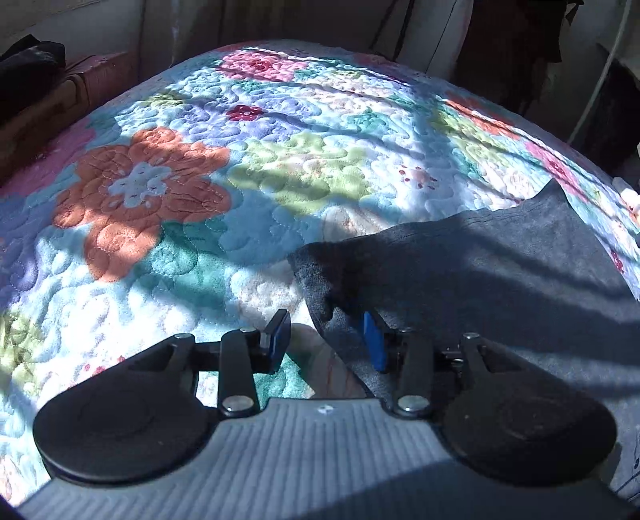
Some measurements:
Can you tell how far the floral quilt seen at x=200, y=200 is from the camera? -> 0.214 metres
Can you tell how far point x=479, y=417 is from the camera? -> 0.052 metres
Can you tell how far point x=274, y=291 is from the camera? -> 0.176 metres
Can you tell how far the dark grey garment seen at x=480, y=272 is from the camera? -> 0.210 metres
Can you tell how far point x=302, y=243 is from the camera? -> 0.204 metres
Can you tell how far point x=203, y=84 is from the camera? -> 0.355 metres
